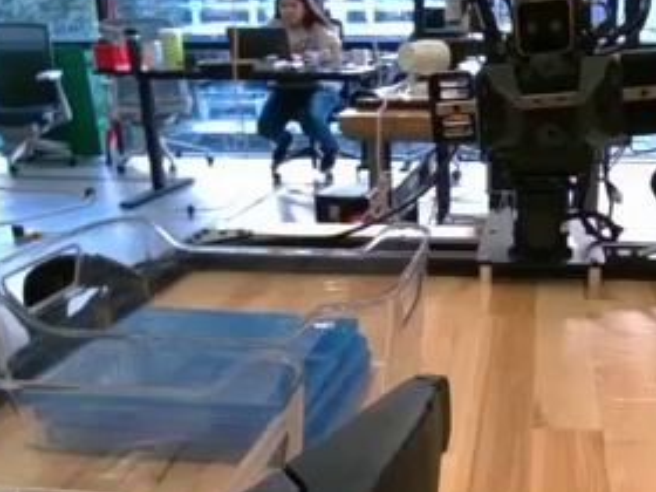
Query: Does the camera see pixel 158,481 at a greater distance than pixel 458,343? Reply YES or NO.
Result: NO.
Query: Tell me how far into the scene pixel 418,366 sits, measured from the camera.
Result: 581 millimetres.
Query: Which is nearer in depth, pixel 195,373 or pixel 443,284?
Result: Pixel 195,373.
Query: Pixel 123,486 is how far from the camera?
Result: 457 millimetres.
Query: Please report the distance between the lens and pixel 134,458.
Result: 485 millimetres.
